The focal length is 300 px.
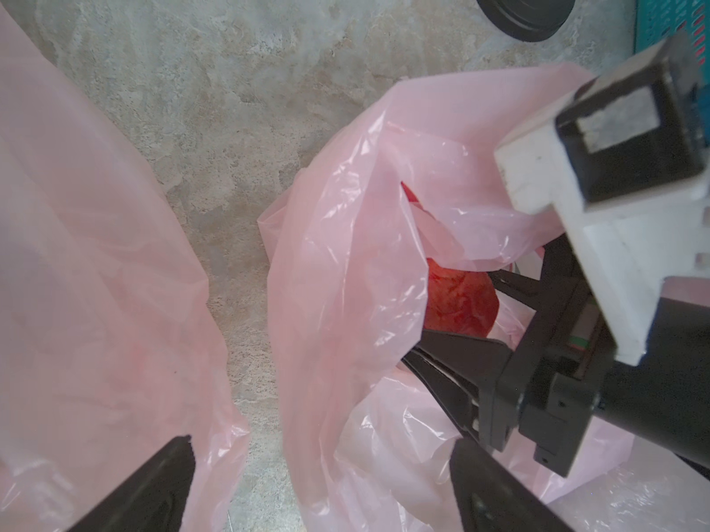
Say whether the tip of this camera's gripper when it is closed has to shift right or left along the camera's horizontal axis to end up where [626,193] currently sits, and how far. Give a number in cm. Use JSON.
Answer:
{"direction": "right", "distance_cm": 8.1}

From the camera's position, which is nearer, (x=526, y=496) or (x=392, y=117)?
(x=526, y=496)

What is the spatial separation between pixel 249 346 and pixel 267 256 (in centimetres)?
5.9

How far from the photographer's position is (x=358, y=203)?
4.36 inches

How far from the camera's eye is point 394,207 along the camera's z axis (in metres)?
0.113

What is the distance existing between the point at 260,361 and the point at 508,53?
348mm

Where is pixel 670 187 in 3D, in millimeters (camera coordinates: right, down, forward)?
(77, -18, 82)

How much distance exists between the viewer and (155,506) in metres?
0.067

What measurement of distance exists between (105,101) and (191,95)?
0.055m

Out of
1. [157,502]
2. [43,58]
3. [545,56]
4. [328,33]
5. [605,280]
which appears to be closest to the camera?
[157,502]

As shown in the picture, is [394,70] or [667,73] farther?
[394,70]

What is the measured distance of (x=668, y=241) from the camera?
98 millimetres

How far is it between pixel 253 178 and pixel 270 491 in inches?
7.94

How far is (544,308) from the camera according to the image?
13.2 centimetres

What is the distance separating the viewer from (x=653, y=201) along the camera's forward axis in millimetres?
84

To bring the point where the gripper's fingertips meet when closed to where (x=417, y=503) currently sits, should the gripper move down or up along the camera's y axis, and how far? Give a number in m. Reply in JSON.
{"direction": "down", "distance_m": 0.106}

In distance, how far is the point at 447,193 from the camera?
0.397ft

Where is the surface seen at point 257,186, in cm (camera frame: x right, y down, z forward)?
(-7.3, -5.4, 21.4)

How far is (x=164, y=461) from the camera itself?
0.073 meters

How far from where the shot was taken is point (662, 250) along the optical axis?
0.099 m

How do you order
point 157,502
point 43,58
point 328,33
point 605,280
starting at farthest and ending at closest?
point 328,33
point 43,58
point 605,280
point 157,502

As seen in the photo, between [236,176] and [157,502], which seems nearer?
[157,502]

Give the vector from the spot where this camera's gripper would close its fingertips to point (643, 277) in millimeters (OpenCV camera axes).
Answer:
(99, -50, 9)

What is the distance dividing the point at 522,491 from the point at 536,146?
8.4 centimetres

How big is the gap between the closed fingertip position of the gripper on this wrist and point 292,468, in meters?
0.092

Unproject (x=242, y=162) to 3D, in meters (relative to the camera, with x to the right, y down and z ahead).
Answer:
(-0.084, -0.071, 0.213)

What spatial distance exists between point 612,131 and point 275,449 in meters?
0.218
